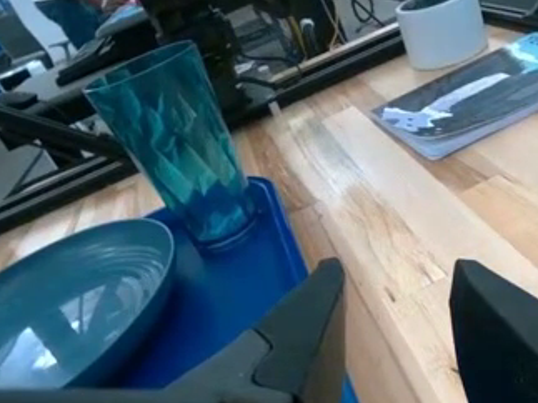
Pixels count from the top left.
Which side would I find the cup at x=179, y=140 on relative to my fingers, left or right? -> Hmm, left.
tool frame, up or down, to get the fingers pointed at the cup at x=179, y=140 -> Shift down.
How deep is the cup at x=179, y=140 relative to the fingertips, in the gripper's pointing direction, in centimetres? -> The cup at x=179, y=140 is 28.6 centimetres ahead.
